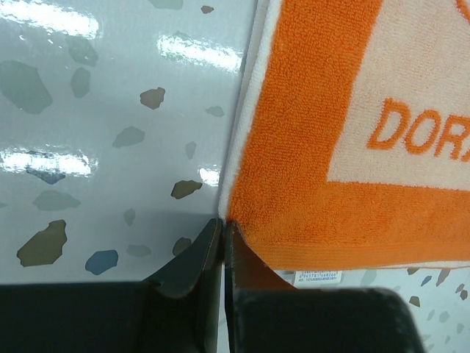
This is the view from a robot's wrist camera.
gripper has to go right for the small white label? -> Yep
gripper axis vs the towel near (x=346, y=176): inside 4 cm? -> Nope
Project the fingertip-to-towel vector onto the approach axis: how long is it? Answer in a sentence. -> Measured along the approach axis, the fingertips are short of the towel by 2.9 cm.
